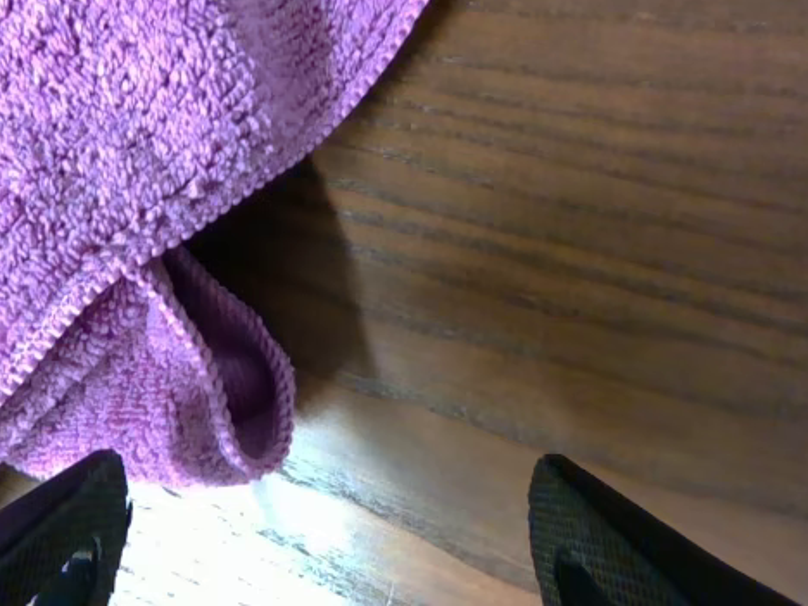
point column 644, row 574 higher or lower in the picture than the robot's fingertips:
lower
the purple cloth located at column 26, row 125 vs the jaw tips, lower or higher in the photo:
higher
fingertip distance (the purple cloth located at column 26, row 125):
8.3cm
